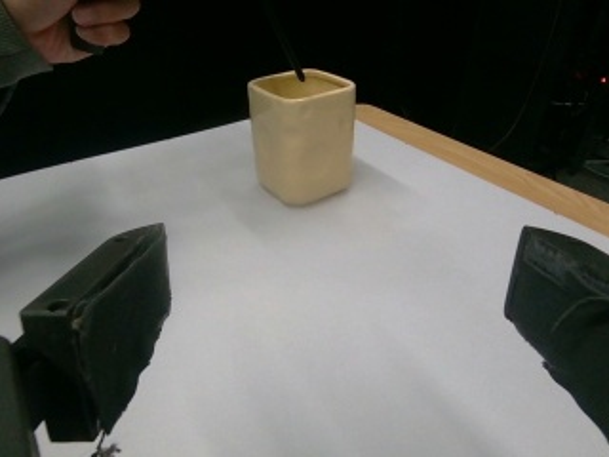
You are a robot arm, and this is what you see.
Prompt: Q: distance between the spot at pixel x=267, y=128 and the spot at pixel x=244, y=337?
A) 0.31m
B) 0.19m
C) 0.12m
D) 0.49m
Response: B

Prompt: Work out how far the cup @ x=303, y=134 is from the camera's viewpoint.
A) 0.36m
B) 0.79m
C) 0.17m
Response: A

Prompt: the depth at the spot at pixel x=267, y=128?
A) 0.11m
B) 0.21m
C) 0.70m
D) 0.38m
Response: D

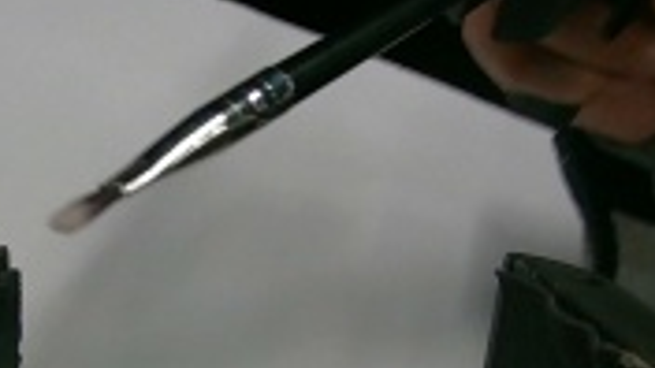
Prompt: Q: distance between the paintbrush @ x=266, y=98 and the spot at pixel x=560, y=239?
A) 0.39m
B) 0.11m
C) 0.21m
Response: A

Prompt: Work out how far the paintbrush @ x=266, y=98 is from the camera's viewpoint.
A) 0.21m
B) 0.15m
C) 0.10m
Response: C

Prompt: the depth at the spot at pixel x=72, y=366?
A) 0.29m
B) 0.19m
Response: A

